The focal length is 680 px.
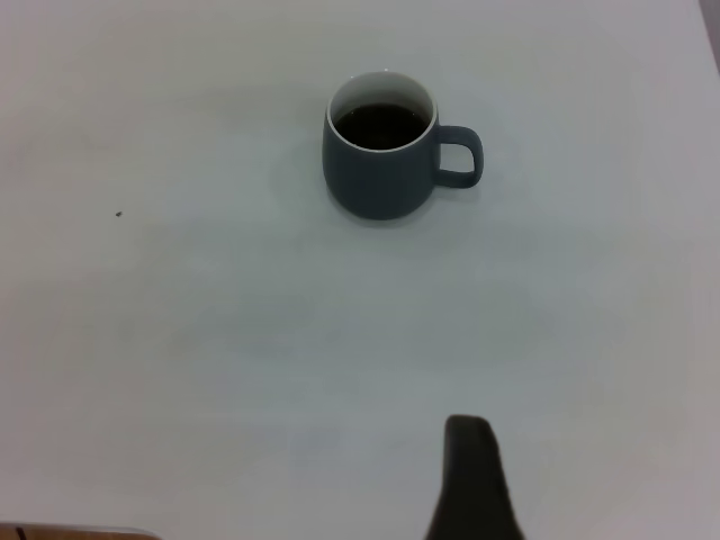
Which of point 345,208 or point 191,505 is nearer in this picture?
point 191,505

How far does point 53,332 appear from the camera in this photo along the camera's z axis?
492 mm

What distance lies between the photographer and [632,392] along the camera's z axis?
479mm

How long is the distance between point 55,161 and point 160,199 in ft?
0.314

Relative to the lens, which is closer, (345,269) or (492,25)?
(345,269)

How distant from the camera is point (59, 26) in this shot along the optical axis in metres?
0.638

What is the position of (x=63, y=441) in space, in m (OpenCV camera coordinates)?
(-0.191, 0.109, 0.455)

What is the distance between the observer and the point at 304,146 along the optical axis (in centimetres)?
57.7

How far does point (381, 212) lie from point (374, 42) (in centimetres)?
19.5

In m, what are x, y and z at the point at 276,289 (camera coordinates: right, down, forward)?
(-0.058, 0.010, 0.513)

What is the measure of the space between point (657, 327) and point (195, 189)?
369mm

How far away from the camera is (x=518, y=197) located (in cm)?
55.5

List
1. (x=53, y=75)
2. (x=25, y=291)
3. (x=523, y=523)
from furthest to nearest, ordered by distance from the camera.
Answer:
(x=53, y=75), (x=25, y=291), (x=523, y=523)

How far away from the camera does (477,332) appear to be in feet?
1.637

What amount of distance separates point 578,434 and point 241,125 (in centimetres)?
36.3

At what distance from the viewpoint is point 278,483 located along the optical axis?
0.445 metres

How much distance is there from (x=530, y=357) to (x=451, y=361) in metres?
0.057

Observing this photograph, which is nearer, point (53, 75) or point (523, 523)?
point (523, 523)

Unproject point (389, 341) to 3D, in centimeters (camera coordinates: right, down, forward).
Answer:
(2.6, 4.8, 49.5)

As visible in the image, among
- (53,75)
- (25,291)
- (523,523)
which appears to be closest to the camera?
(523,523)

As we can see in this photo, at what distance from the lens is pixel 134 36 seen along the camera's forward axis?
633mm

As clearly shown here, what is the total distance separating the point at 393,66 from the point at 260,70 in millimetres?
120

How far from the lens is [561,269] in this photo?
52.4 cm
